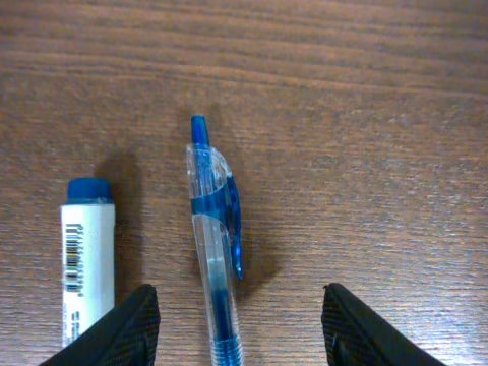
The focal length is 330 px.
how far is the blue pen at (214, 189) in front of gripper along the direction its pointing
1.0 in
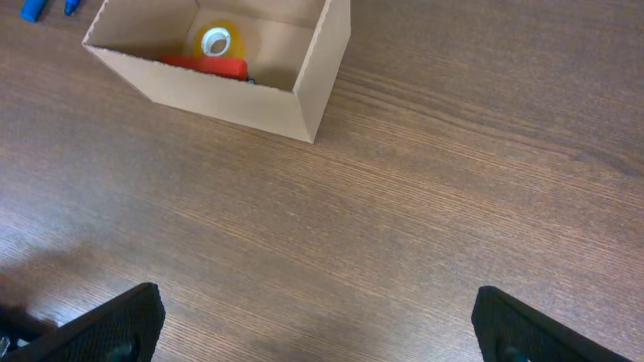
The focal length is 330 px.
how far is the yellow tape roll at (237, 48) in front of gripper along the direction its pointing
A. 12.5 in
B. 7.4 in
A
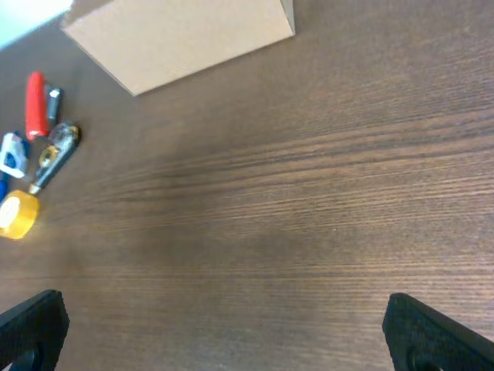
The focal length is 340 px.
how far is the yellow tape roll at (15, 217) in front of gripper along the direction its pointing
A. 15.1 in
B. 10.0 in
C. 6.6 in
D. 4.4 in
B
